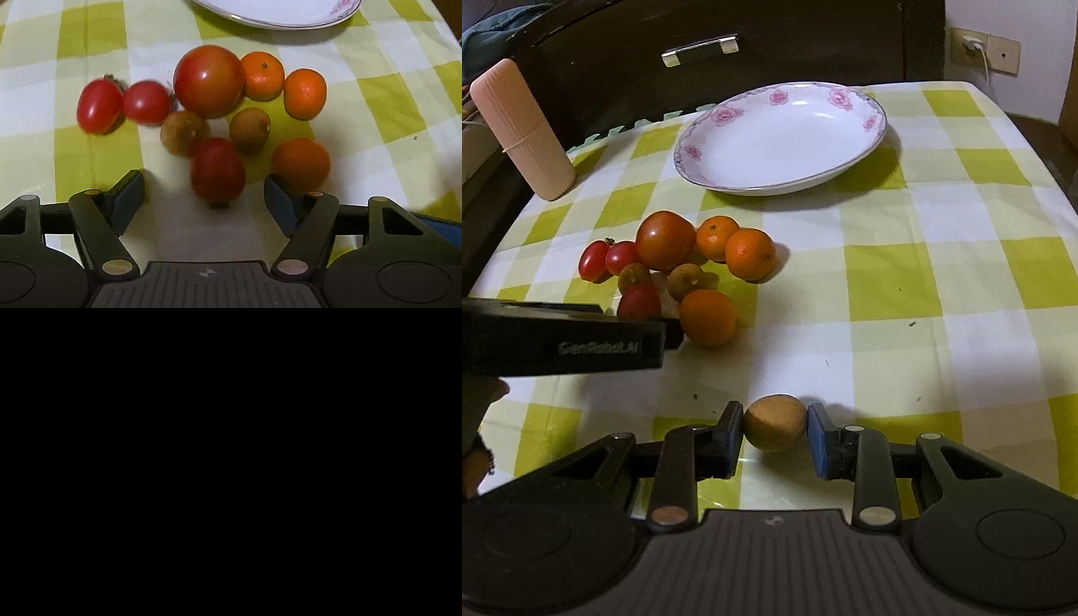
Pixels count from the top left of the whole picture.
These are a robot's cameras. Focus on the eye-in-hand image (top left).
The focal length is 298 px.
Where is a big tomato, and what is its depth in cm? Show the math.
Position in the image: (208, 81)
Edge pixels: (192, 112), (224, 48)
Apparent span = sqrt((224 - 192)**2 + (112 - 48)**2) = 72 px
True span ~ 4.1 cm
Depth = focal length * true span / apparent span = 298 * 4.1 / 72 = 17.0 cm
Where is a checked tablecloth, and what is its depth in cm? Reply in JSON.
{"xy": [21, 120], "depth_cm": 17.2}
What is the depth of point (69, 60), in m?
0.200
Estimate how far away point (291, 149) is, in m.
0.158
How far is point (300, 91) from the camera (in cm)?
17.8
